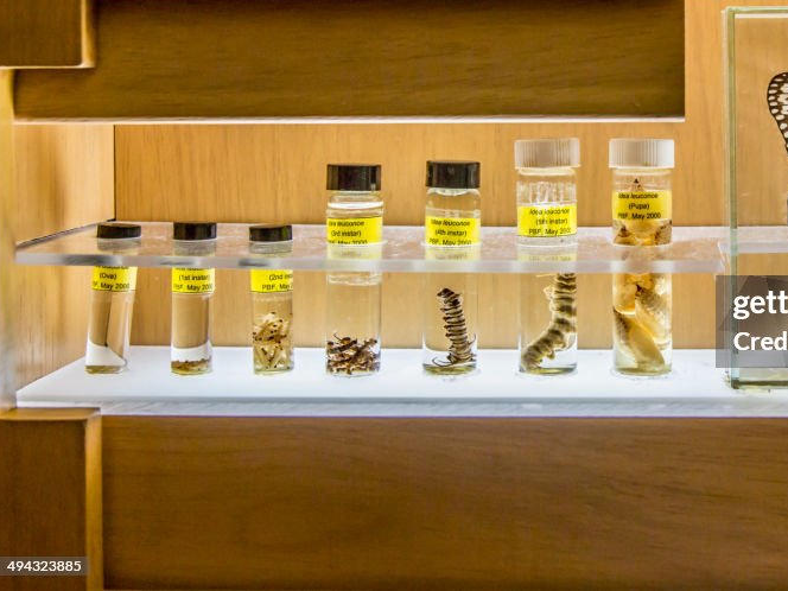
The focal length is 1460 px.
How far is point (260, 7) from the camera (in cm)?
59.9
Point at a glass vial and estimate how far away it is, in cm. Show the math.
Pixel: (641, 232)
Endpoints: (641, 139), (643, 373)
Span in the image = sqrt((643 - 641)^2 + (373 - 139)^2) = 234 px
Actual span ≈ 10.0 cm
Distance = focal length * actual span / span in the image = 1460 * 10.0 / 234 = 62.4 cm
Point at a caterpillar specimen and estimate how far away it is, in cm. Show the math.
Pixel: (558, 323)
Endpoints: (532, 370), (574, 274)
Span in the image = sqrt((574 - 532)^2 + (370 - 274)^2) = 105 px
Actual span ≈ 4.5 cm
Distance = focal length * actual span / span in the image = 1460 * 4.5 / 105 = 62.6 cm
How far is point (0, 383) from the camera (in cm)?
59.3
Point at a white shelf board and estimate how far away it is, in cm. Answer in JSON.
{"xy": [545, 389], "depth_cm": 61.1}
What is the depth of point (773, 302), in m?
0.603
